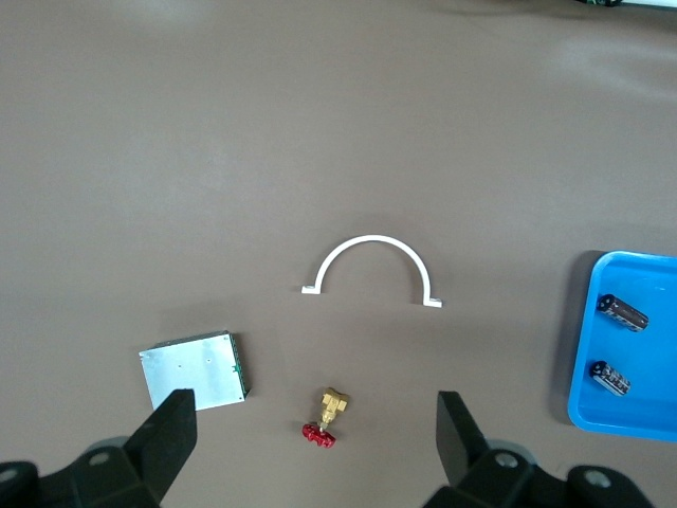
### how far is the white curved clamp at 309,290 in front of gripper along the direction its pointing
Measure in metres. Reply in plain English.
Moving straight along its axis, the tool tip reaches the level of the white curved clamp at 309,290 after 0.412m.

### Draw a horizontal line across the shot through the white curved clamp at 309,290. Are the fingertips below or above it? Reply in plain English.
The fingertips appear below the white curved clamp at 309,290 in the shot.

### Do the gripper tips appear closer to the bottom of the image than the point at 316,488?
No.

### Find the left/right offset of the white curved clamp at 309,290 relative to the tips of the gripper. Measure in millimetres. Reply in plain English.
The left/right gap between the gripper fingers and the white curved clamp at 309,290 measures 36mm left.

